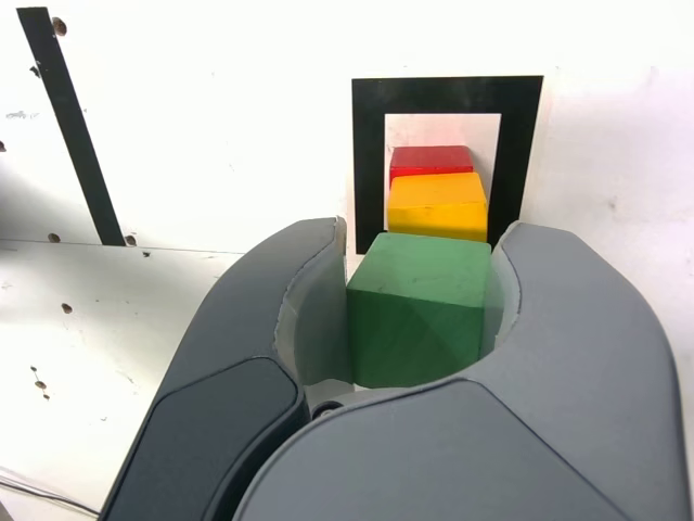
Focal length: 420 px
**Question:** From where the camera is, is the yellow cube at <438, 206> the more distant one compared to the spot at <113, 89>? Answer yes or no.
**Answer:** No.

**Question:** Please report the distance between the lens and the spot at <392, 139>.
**Answer:** 9.4 in.

**Question:** Determine whether the spot at <663, 252> is positioned farther from the camera than the spot at <619, 22>. Answer yes or no.
**Answer:** Yes.

**Question:** What's the distance from my viewpoint to the spot at <306, 177>?
**Answer:** 10.2 in.

**Question:** How far is the spot at <451, 204> from me, looking through this camera?
**Answer:** 6.7 in.

**Question:** Give the 3D distance separating the spot at <451, 204> and the spot at <424, 201>.
**Answer:** 0.5 in.

**Question:** Can you tell how far the spot at <424, 201> is from the camera?
**Answer:** 6.9 in.

**Question:** Can you estimate how far the spot at <113, 89> is from the yellow cube at <438, 206>?
**Answer:** 8.3 in.

